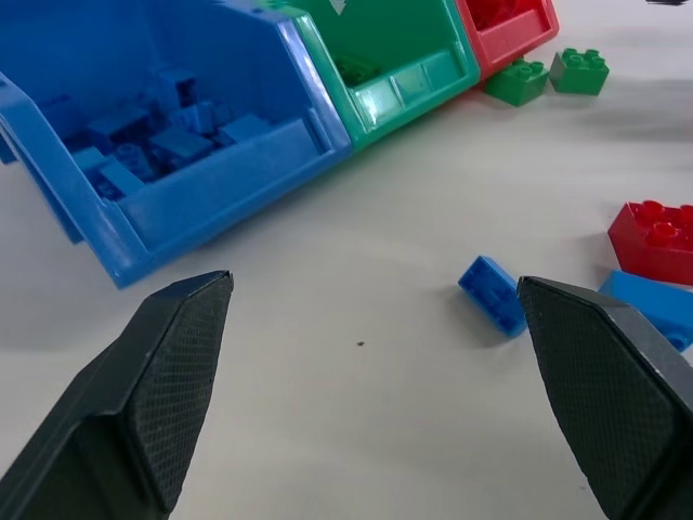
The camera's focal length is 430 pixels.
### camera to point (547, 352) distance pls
8.9 centimetres

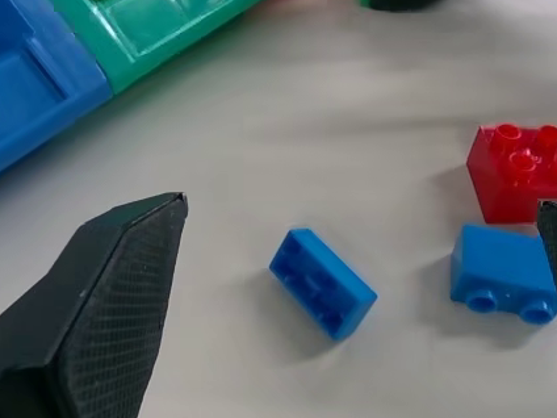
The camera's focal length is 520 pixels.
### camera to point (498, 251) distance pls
15.4 centimetres

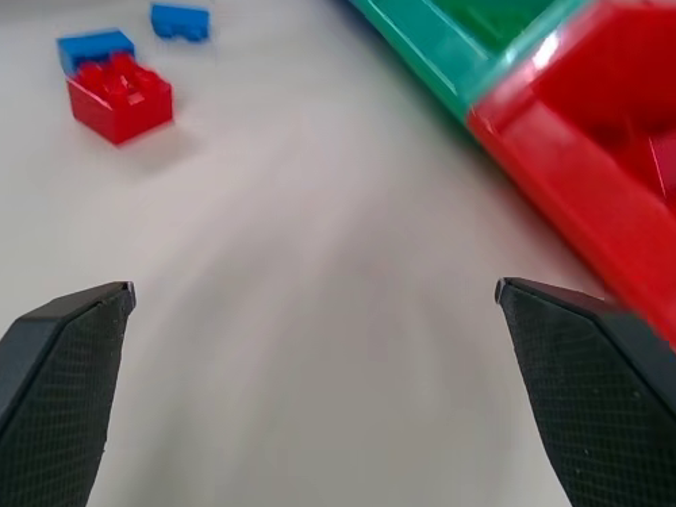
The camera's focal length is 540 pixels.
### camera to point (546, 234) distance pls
22.1 centimetres

